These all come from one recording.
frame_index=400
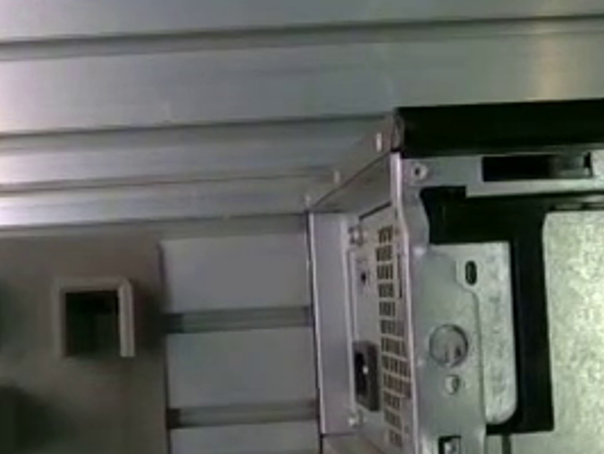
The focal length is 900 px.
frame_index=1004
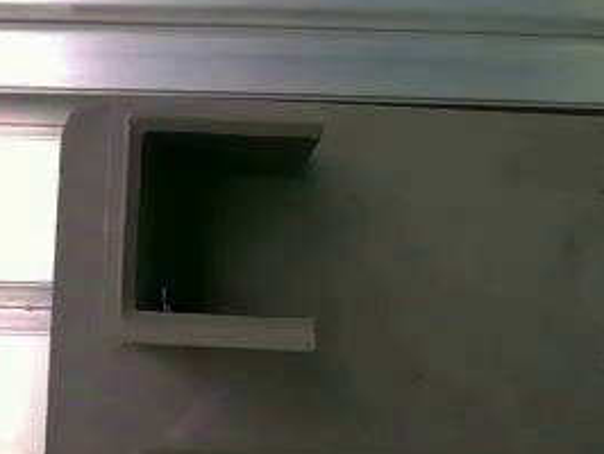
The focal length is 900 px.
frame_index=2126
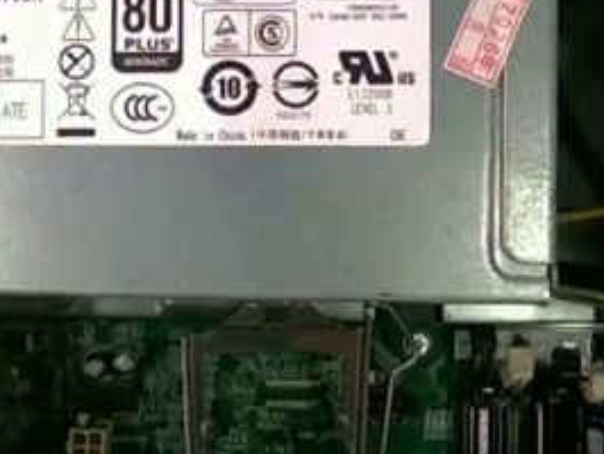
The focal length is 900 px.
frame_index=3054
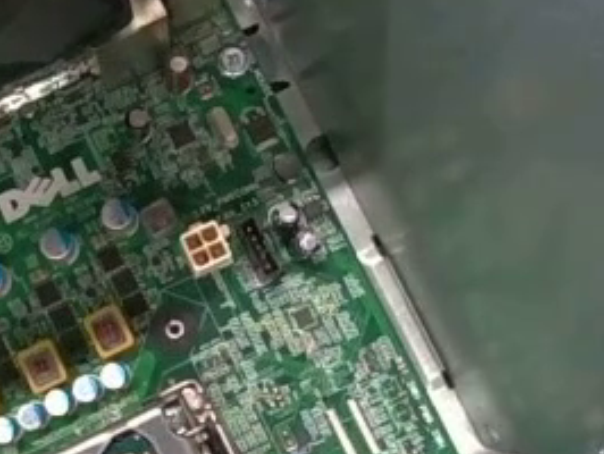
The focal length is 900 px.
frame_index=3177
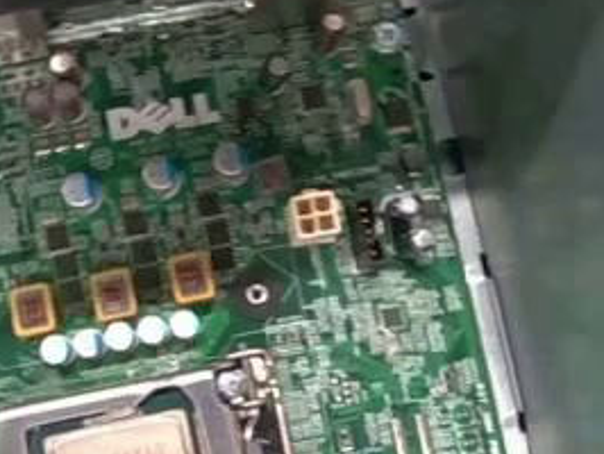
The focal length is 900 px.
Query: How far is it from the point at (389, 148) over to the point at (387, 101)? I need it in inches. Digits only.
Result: 0.5
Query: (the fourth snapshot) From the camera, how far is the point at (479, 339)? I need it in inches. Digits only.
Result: 7.8
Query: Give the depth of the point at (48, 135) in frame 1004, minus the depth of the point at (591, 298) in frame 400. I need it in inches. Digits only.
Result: -1.9
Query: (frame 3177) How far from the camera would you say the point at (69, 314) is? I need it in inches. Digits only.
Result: 8.0
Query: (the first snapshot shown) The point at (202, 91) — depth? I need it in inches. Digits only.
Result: 15.2
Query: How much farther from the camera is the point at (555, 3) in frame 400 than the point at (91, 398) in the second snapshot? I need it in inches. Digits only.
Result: 9.3
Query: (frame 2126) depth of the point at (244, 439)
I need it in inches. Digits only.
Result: 9.8
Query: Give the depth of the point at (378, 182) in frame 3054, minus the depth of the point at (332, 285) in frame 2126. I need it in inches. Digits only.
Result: 4.2
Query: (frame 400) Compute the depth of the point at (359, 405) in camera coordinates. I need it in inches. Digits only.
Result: 13.9
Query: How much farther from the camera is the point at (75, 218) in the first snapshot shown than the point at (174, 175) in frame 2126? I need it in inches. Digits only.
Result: 10.3
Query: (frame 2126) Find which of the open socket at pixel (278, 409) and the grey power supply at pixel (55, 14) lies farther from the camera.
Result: open socket
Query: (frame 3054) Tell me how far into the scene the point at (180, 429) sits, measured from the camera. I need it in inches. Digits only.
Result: 8.5
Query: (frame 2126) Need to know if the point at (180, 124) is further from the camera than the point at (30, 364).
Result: no
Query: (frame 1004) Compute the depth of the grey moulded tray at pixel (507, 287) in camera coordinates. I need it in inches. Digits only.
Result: 7.2
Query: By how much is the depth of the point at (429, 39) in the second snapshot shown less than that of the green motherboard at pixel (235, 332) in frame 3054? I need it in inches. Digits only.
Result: 1.3
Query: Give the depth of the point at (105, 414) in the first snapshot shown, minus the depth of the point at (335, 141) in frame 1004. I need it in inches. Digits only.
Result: 7.2
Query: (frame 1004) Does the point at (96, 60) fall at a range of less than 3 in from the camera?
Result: no
